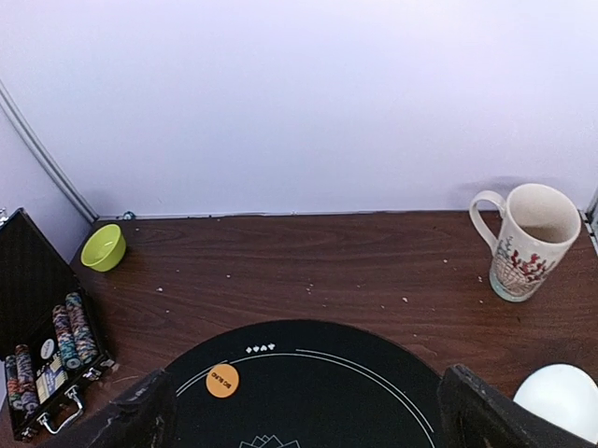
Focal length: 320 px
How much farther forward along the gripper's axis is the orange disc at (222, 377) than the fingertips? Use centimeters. 20.5
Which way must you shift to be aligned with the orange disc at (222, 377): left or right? left
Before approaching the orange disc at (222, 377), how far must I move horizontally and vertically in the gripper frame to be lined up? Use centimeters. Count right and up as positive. (-11.0, -25.6)
